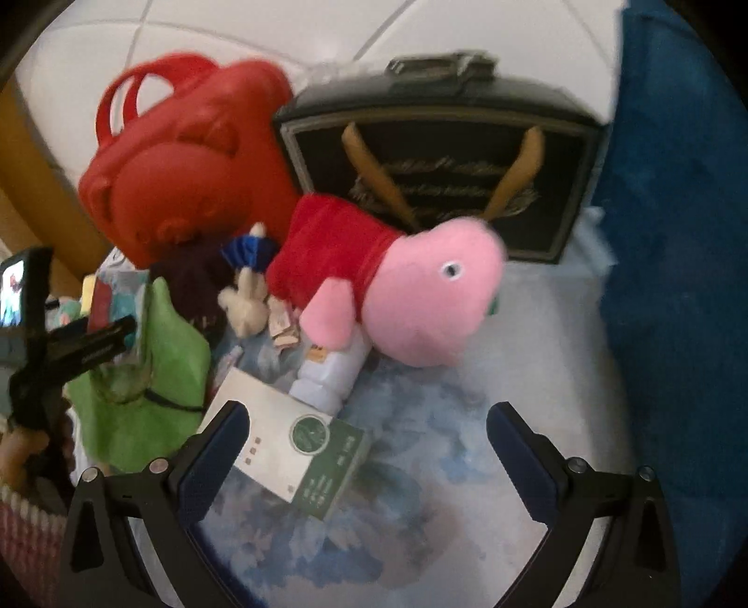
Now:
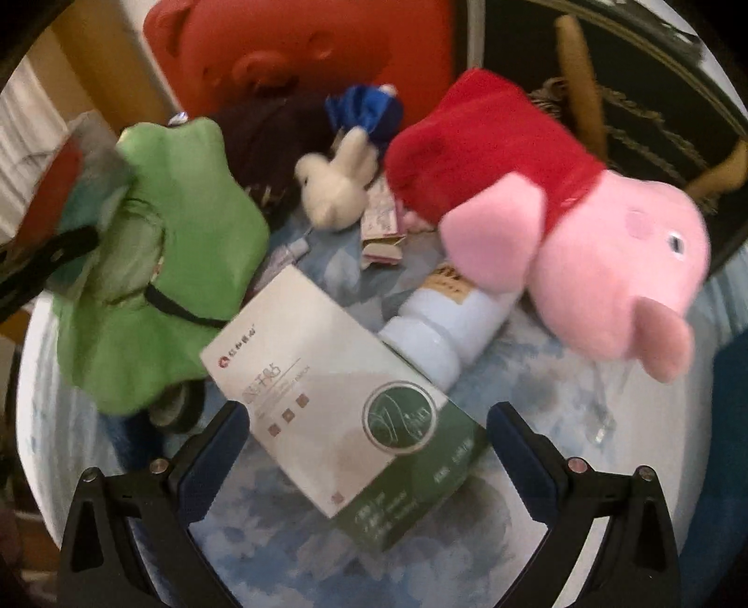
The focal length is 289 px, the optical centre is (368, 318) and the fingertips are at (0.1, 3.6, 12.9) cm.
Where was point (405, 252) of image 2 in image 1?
[300, 336]
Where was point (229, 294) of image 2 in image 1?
[197, 389]
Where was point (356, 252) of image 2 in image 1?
[272, 345]
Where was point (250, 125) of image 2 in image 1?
[181, 277]
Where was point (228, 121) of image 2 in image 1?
[166, 275]
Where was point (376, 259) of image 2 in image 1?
[283, 347]
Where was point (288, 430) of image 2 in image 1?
[255, 458]
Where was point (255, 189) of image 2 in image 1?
[196, 320]
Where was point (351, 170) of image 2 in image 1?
[250, 294]
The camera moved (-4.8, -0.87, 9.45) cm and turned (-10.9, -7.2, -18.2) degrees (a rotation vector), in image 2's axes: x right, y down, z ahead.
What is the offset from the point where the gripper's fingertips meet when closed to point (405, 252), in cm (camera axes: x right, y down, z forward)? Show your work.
In image 1: (300, 336)
Lens distortion: small
Corrected for the turn = (300, 336) rotated by (10.9, 7.2, 18.2) degrees = (343, 265)
Shift in x = 343 - 405 = -62 px
Pixels from centre = 343 - 368 = -25 px
Depth = (focal length · move right - pixels from centre · move ahead) / shift = (289 · (-4.8) - (-25) · 9.45) / (-62) = (-1387.2 - (-236.25)) / (-62) = -1150.95 / (-62) = 18.6 cm
Right of the camera = (x - centre x) · depth / focal length = (405 - 368) · 18.6 / 289 = 2.4 cm
Down from the camera = (y - centre y) · depth / focal length = (252 - 318) · 18.6 / 289 = -4.2 cm
From the fingertips = (right, down, depth) - fingertips = (2.4, -4.2, 18.6) - (0.1, 3.6, 12.9) = (2.3, -7.8, 5.7) cm
Between the fingers? no
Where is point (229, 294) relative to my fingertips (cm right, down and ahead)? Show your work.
In image 1: (197, 389)
Lens distortion: too large to triangulate
Estimated depth ≈ 16.3 cm
Right of the camera ≈ -8.5 cm
Down from the camera ≈ -1.5 cm
From the fingertips = (right, down, depth) - fingertips = (-8.5, -1.5, 16.3) - (0.1, 3.6, 12.9) = (-8.6, -5.1, 3.4) cm
Between the fingers? no
